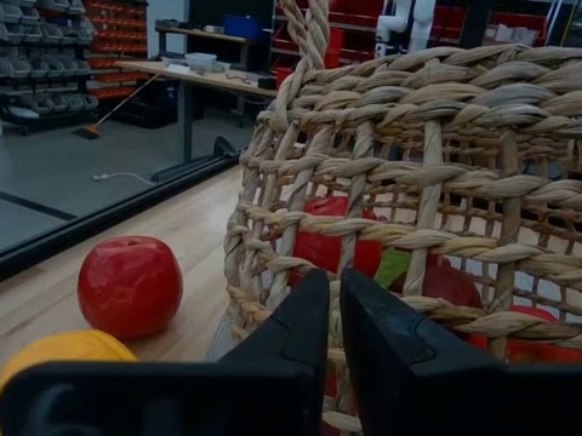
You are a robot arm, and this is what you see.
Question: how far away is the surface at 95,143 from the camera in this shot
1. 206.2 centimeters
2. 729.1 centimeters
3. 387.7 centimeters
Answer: 3. 387.7 centimeters

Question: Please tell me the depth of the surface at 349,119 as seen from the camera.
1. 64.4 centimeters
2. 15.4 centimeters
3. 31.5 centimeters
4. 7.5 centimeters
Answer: 2. 15.4 centimeters

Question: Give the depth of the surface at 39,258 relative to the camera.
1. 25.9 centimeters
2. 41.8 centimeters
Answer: 2. 41.8 centimeters

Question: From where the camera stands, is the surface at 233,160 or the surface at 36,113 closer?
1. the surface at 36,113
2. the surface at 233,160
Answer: 2. the surface at 233,160

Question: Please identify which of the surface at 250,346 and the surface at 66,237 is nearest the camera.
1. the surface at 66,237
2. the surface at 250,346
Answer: 2. the surface at 250,346

